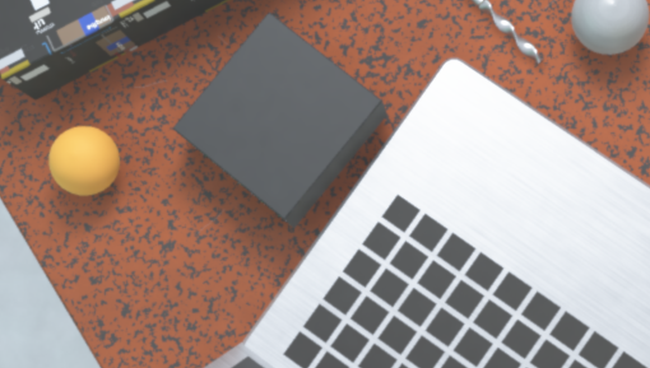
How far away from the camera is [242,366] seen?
665 mm

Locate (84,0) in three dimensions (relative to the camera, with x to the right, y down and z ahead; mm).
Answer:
(-134, -102, 687)

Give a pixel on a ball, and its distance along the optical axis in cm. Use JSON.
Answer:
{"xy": [84, 161], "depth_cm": 68.9}

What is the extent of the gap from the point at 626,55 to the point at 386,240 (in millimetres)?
175

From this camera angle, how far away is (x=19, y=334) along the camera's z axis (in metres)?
1.55

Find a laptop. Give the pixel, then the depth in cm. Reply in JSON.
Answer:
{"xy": [511, 353], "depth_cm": 67.1}

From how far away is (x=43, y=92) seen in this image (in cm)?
73.3

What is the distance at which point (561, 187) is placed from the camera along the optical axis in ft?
2.24

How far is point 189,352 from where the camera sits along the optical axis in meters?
0.70

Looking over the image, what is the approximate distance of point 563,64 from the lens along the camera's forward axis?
705mm

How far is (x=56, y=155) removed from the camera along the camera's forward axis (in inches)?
27.31

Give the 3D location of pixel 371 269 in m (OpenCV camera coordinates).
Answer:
(0.026, 0.048, 0.687)

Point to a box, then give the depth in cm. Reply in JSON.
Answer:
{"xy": [282, 119], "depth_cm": 67.9}

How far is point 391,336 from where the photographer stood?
679mm
